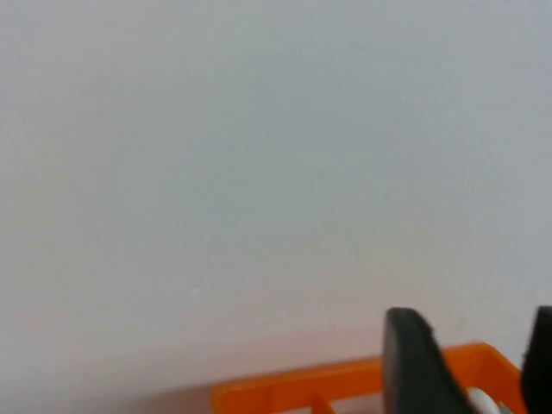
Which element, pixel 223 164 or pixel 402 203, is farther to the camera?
pixel 402 203

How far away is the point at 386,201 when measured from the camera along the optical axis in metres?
0.342

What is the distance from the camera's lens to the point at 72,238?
0.273 meters

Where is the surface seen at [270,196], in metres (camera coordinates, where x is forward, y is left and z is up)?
(0.305, 0.001, 0.011)

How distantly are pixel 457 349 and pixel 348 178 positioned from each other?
0.527 feet

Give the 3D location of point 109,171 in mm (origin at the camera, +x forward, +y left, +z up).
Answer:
(261, 82, 22)

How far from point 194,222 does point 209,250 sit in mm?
23

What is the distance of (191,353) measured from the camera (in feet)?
1.116

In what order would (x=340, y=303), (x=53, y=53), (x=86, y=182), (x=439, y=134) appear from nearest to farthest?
(x=53, y=53), (x=86, y=182), (x=439, y=134), (x=340, y=303)

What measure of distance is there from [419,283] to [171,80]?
24.6 centimetres

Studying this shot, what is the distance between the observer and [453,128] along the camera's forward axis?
32.9 cm

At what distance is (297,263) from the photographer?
13.35 inches

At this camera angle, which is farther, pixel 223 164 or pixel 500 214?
pixel 500 214

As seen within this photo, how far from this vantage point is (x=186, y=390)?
0.352 m

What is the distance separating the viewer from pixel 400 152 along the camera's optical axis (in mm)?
325

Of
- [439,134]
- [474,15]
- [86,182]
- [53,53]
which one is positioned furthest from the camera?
[439,134]

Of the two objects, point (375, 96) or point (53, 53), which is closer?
point (53, 53)

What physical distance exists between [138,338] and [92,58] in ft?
0.552

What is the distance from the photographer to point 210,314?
33.1 cm

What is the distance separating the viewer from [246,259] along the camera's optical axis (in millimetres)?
321

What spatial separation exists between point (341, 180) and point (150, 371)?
6.71 inches

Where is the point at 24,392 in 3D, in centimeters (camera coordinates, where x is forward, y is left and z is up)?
(30.6, 14.4, -10.4)

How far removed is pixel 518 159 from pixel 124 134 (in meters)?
0.267
